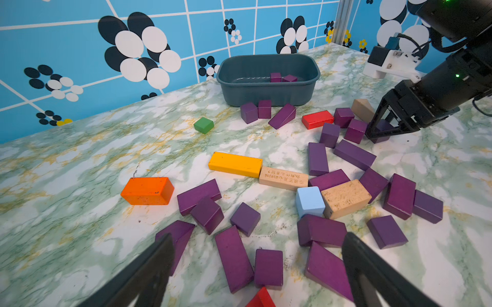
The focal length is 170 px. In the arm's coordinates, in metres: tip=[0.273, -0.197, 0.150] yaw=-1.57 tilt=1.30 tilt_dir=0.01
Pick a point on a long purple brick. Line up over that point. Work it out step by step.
Long purple brick: pixel (234, 258)
Spot straight below the gripper: (259, 287)
Offset right in the picture ≈ -0.029 m
Offset up in the picture ≈ 0.028 m
Picture right, in the arm's axes = (cos(yaw), sin(yaw)) = (cos(-1.57), sin(-1.57)) = (0.001, -1.000)
Picture up, in the arm's axes = (-sin(yaw), cos(yaw)) = (1.000, 0.001)
Move = offset right × picture right + offset up × picture up = -0.029 × (0.001, -1.000) + 0.028 × (1.000, 0.001) = (0.028, 0.029) m
New position = tip + move = (0.273, -0.197) + (0.028, 0.029) = (0.301, -0.168) m
Length of the move = √(0.028² + 0.029²) = 0.040 m
Already lined up (within 0.02 m)? 0.040 ≥ 0.02, so no
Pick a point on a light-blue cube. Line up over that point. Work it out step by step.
Light-blue cube: pixel (310, 201)
Spot straight below the gripper: (259, 287)
Offset right in the picture ≈ 0.070 m
Offset up in the picture ≈ 0.084 m
Picture right, in the arm's axes = (cos(yaw), sin(yaw)) = (cos(-1.57), sin(-1.57)) = (0.001, -1.000)
Picture up, in the arm's axes = (-sin(yaw), cos(yaw)) = (1.000, 0.001)
Move = offset right × picture right + offset up × picture up = 0.070 × (0.001, -1.000) + 0.084 × (1.000, 0.001) = (0.084, -0.070) m
New position = tip + move = (0.273, -0.197) + (0.084, -0.070) = (0.357, -0.267) m
Length of the move = √(0.084² + (-0.070)²) = 0.109 m
Already lined up (within 0.02 m)? 0.109 ≥ 0.02, so no
